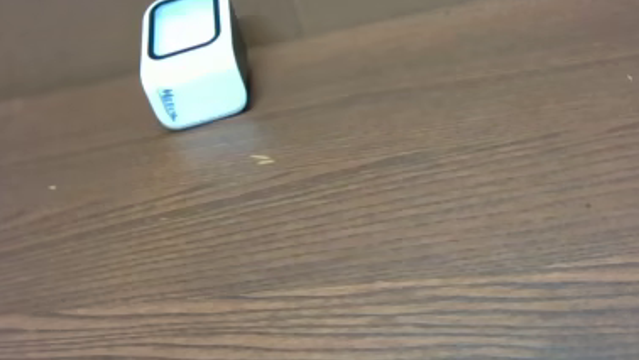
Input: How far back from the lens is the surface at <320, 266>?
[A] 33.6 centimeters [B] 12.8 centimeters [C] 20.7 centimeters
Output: [A] 33.6 centimeters
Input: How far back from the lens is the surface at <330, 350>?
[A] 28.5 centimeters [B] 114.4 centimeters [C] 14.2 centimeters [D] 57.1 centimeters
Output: [A] 28.5 centimeters
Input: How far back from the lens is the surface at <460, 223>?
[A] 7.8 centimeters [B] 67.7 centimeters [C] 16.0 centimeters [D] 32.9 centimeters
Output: [D] 32.9 centimeters
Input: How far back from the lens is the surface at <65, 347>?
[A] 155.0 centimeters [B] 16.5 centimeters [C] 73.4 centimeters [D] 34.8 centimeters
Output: [D] 34.8 centimeters
